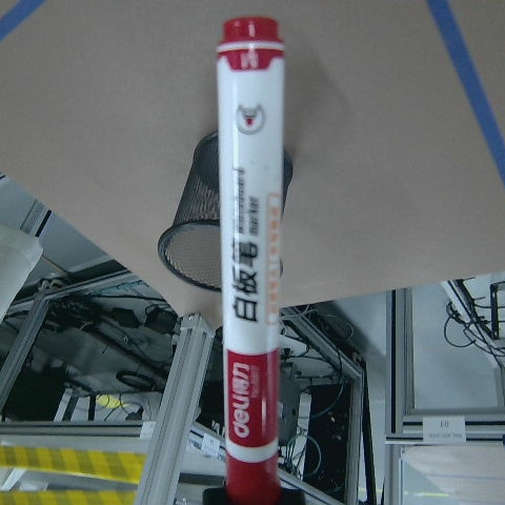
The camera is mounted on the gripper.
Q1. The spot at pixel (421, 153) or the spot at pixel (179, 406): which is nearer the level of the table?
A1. spot at pixel (421, 153)

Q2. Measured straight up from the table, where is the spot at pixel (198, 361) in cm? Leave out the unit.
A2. 8.1

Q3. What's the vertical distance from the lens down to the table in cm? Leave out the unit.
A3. 28.5

